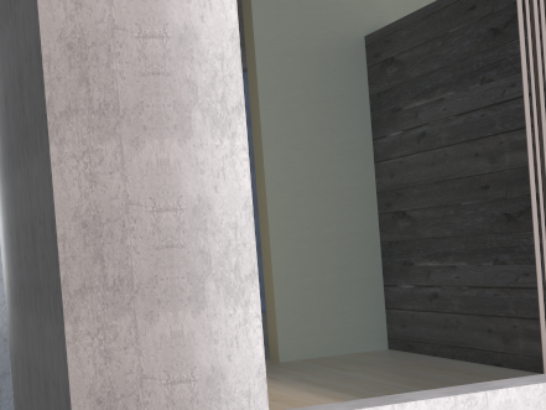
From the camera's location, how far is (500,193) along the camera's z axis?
5.94m

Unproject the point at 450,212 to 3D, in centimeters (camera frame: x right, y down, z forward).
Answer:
(106, 4, 651)

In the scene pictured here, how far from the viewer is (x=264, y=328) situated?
10.1m

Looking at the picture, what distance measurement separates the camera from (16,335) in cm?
444

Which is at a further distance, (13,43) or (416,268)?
(416,268)

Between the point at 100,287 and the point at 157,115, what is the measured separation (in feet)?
1.71

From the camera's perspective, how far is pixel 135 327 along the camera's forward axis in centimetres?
316

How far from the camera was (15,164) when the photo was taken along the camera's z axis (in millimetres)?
3992

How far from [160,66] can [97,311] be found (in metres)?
0.73

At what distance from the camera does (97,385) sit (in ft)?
10.2

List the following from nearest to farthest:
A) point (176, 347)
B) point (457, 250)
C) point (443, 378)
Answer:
point (176, 347) → point (443, 378) → point (457, 250)

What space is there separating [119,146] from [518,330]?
10.8 ft

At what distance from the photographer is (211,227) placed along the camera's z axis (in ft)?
10.6

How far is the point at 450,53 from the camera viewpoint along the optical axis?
6397mm

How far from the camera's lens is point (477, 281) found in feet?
20.5

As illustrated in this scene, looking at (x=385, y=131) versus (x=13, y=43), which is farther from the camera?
(x=385, y=131)

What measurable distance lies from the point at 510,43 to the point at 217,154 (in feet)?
9.68

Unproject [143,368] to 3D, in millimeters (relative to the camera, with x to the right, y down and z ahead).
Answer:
(-372, 469, 3157)

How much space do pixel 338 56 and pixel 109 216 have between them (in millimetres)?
4537

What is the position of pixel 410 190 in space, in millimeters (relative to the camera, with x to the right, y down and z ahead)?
(880, -95, 7003)

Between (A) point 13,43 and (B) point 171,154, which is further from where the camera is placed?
(A) point 13,43

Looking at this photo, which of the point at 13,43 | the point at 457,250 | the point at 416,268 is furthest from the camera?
the point at 416,268

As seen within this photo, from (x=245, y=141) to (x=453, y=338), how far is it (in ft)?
11.8
